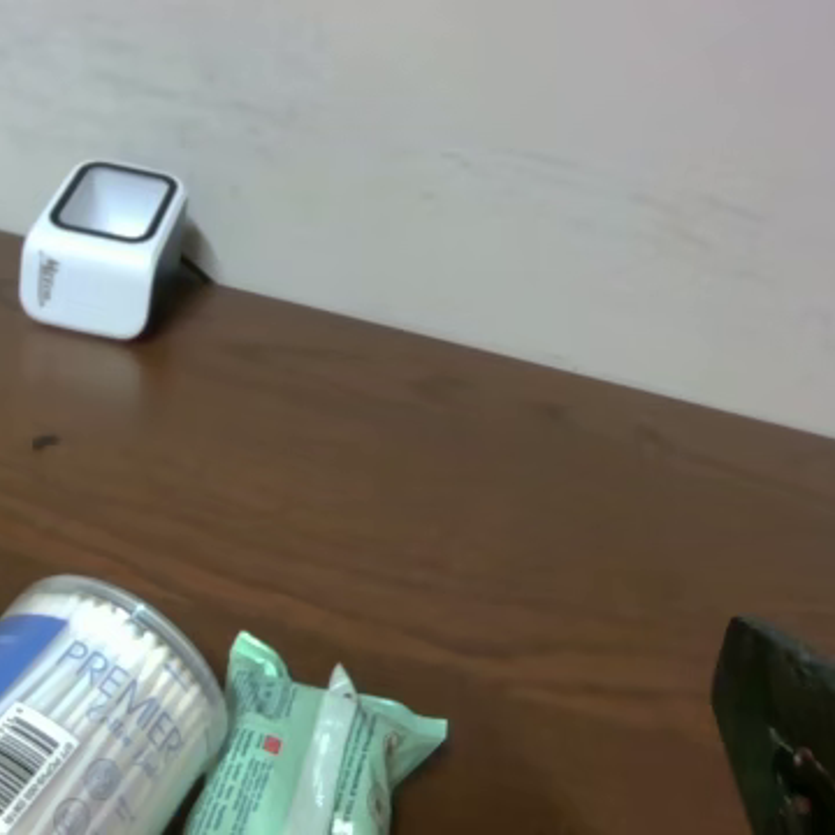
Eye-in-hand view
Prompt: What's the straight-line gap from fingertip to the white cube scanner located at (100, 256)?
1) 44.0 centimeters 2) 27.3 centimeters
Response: 1

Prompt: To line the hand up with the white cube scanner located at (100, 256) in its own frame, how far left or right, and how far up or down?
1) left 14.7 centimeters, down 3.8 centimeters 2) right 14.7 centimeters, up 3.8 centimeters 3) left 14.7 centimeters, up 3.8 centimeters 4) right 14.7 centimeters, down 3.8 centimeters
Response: 1

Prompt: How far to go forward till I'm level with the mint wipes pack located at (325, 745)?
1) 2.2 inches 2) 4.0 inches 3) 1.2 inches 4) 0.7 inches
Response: 2

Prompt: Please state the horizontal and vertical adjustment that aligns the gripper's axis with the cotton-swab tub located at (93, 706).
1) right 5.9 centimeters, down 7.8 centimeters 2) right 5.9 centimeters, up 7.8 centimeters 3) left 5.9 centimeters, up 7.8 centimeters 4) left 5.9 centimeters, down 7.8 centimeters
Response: 4

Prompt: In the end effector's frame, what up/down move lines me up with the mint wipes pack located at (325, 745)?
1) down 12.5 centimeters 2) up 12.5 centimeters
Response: 1

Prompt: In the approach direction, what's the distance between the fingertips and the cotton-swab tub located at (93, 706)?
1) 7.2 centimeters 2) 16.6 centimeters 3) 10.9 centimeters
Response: 1

